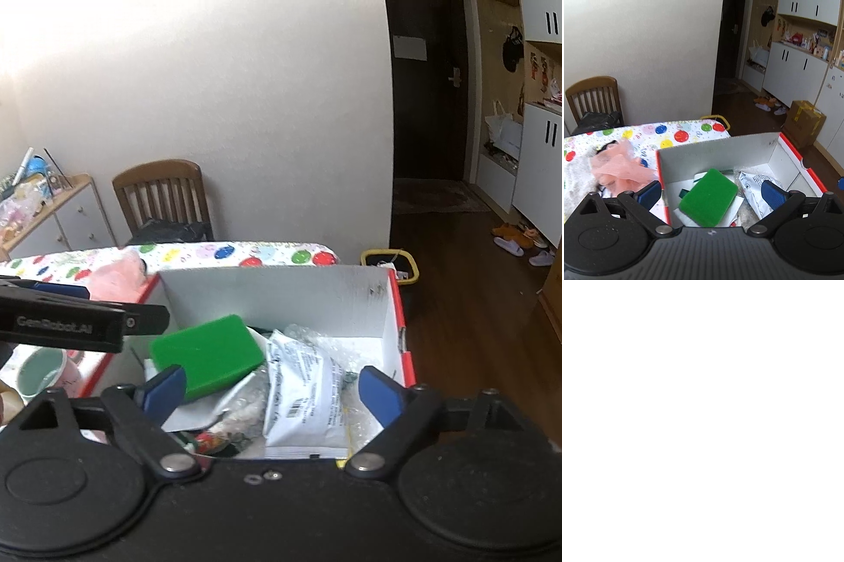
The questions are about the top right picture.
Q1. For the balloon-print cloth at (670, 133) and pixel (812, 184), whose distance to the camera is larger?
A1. The balloon-print cloth at (670, 133).

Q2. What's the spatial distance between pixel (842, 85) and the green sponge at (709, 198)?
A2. Roughly 67.9in.

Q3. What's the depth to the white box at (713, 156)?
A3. Roughly 13.3in.

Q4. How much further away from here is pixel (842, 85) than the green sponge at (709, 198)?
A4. Roughly 32.6in.

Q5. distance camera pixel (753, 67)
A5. Roughly 97.7in.

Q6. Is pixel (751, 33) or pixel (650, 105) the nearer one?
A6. Pixel (650, 105).

